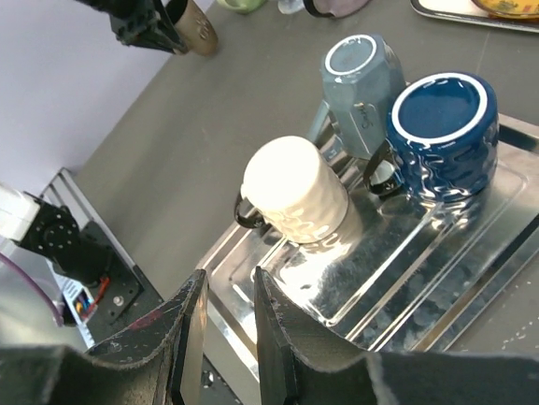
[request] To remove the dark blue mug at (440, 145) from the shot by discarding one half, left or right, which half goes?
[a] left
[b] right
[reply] [b]
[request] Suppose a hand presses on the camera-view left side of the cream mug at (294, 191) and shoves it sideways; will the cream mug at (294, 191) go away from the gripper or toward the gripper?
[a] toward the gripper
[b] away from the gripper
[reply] [b]
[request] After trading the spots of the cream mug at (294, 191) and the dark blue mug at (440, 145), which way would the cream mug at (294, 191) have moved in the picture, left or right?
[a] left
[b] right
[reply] [b]
